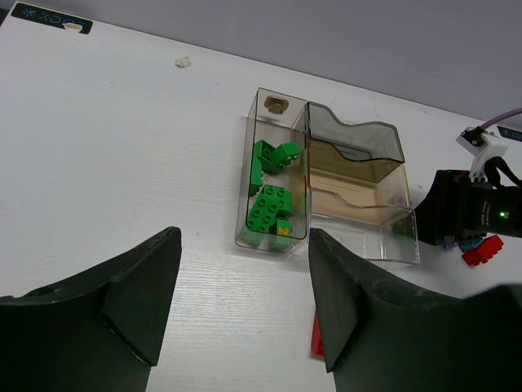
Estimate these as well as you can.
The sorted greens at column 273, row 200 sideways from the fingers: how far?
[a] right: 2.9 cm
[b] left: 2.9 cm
a
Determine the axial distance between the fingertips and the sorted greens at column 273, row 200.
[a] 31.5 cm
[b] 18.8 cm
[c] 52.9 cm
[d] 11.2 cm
b
